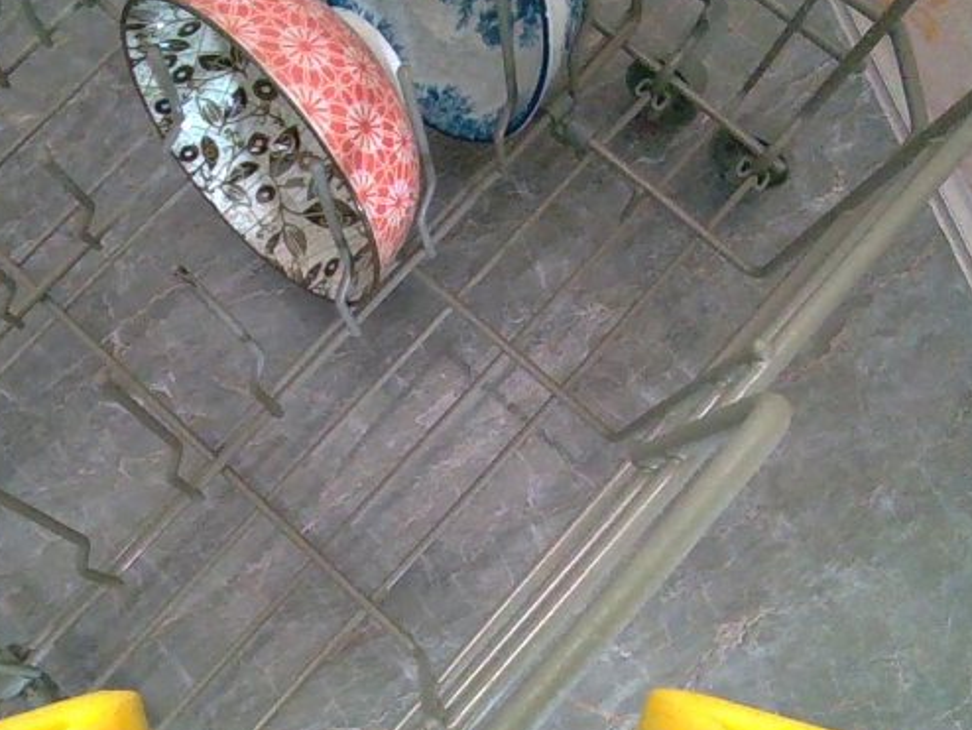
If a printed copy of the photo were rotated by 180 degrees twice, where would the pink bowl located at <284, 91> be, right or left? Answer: left
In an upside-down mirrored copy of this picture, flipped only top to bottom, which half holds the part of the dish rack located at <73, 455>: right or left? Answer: left
